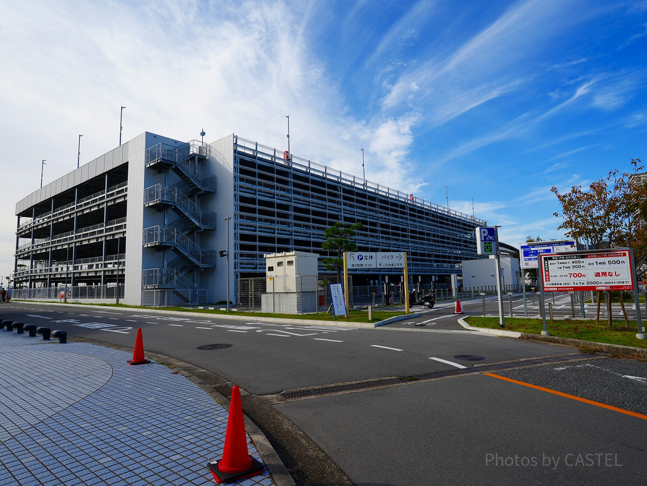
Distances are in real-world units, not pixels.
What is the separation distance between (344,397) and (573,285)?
31.1ft

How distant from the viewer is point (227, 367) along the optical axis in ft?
27.0

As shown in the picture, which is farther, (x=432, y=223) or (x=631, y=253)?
(x=432, y=223)

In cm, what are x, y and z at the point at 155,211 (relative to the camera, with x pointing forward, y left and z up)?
(3753, 1693, 317)

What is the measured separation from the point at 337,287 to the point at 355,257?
254 cm

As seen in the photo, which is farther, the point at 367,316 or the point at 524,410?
the point at 367,316

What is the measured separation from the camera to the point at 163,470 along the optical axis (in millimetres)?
3520

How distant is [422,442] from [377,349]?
5918 mm

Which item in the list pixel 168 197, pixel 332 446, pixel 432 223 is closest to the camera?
pixel 332 446

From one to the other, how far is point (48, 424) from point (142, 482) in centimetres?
238

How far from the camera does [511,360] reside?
8.20 metres

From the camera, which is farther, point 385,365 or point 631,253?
point 631,253

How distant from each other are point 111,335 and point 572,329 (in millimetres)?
16368

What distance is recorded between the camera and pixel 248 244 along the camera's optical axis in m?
41.1

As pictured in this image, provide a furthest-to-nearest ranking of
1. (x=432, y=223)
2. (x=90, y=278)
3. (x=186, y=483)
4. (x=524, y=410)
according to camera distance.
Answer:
(x=432, y=223), (x=90, y=278), (x=524, y=410), (x=186, y=483)

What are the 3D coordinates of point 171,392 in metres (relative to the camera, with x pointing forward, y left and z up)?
(6.14, 2.51, -2.45)

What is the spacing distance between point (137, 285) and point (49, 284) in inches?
1136

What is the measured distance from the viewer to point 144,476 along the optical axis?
3.40m

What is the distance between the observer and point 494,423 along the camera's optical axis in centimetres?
455

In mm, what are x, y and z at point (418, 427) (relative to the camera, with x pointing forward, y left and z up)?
(4488, -1144, -2219)

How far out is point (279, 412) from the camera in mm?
5262

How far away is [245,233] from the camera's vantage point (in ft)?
129

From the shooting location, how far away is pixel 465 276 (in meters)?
55.5
